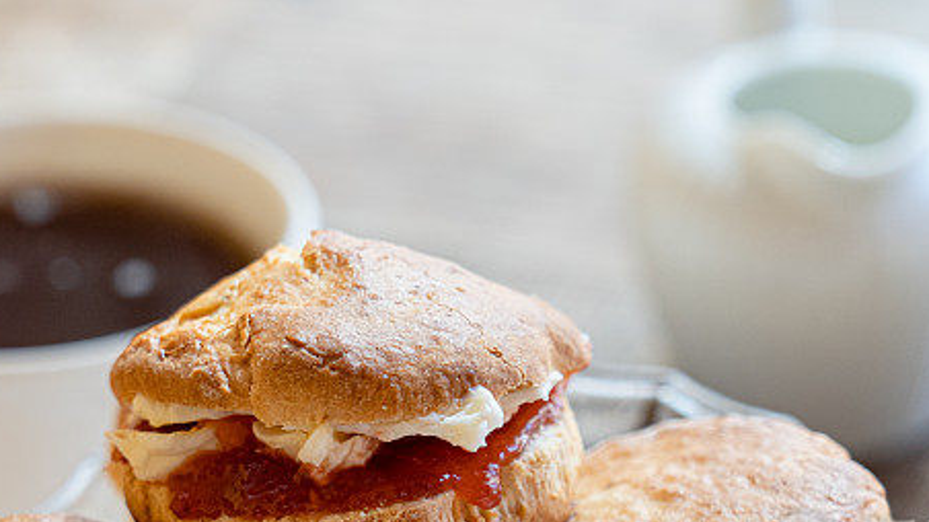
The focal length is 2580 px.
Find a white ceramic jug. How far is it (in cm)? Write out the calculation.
Position in the image: (829, 229)
Edges: (804, 31), (853, 451)
Apparent size = sqrt((853 - 804)^2 + (451 - 31)^2) = 423 px
Real size ≈ 8.1 cm
Depth = focal length * real size / apparent size = 2580 * 8.1 / 423 = 49.4 cm
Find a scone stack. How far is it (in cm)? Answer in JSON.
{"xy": [436, 496], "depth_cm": 33.1}
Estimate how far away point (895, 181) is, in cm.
47.8
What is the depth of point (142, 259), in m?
0.47
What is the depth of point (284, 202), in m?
0.46
